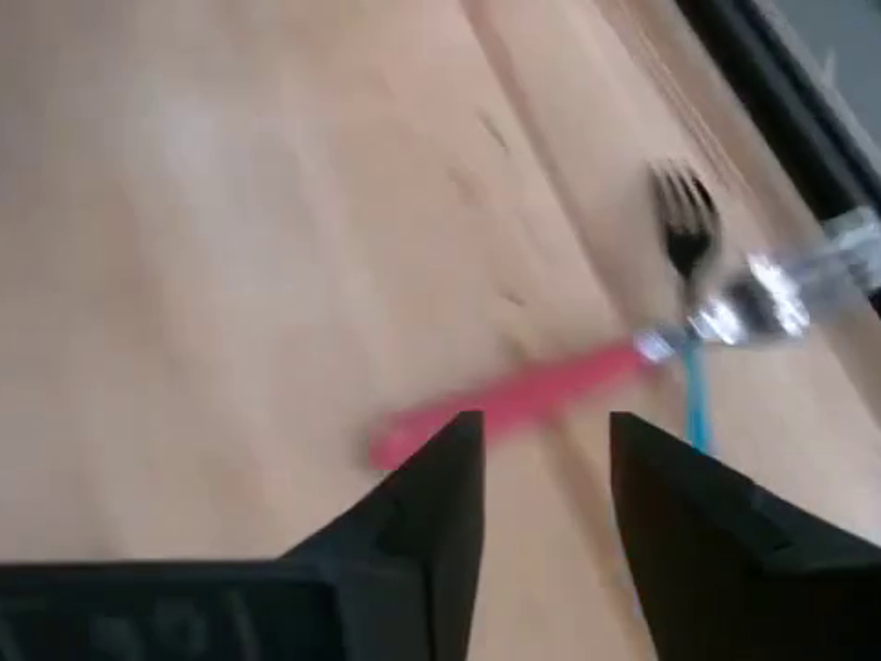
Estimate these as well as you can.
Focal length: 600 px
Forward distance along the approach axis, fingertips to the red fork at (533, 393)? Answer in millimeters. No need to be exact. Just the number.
84
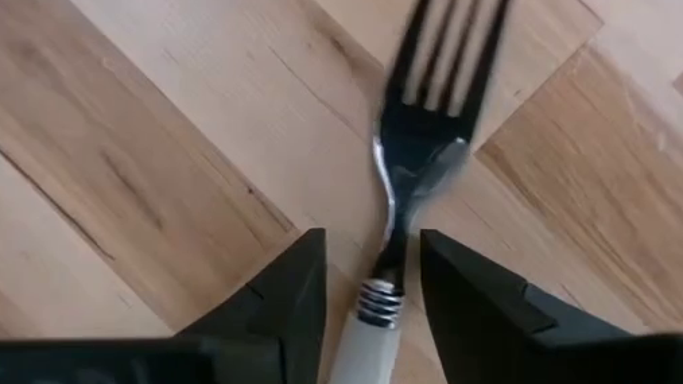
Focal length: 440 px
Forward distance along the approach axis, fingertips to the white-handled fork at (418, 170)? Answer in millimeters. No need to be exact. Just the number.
6
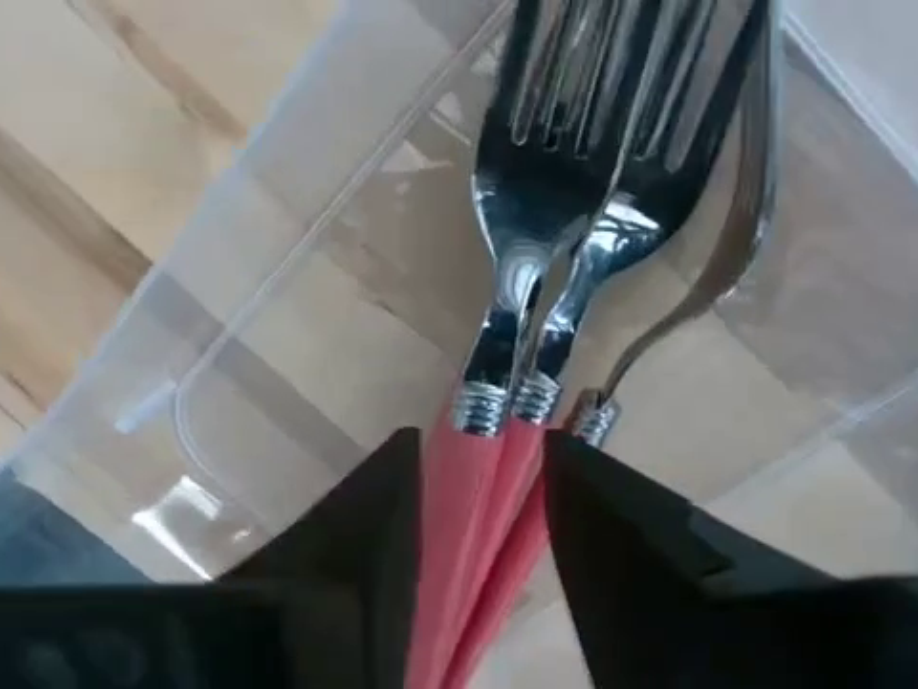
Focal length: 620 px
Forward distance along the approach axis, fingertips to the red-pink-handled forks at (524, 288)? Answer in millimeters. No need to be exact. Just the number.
21
